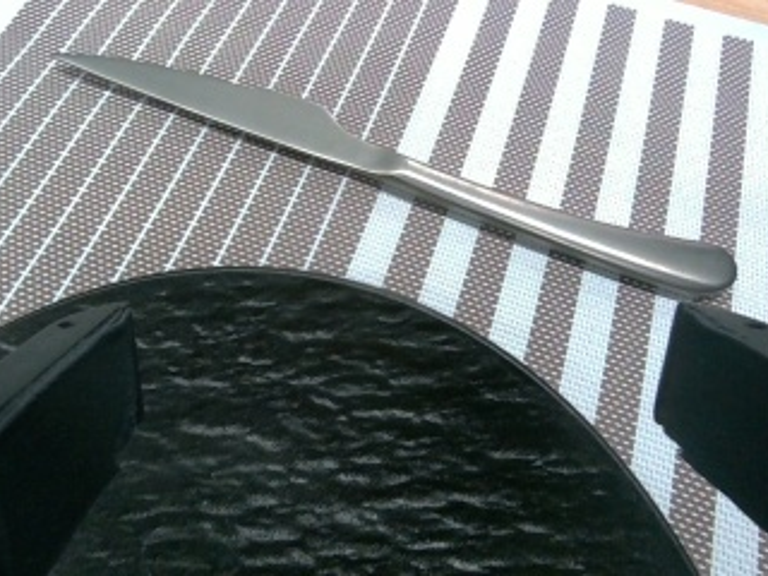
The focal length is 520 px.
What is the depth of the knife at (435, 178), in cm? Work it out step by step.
True span ~ 22.2 cm
Opposite edges: (89, 55), (729, 282)
Span in the image = sqrt((729 - 89)**2 + (282 - 55)**2) = 679 px
Depth = focal length * true span / span in the image = 520 * 22.2 / 679 = 17.0 cm
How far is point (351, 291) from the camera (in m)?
0.128
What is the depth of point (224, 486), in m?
0.121
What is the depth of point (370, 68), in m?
0.189
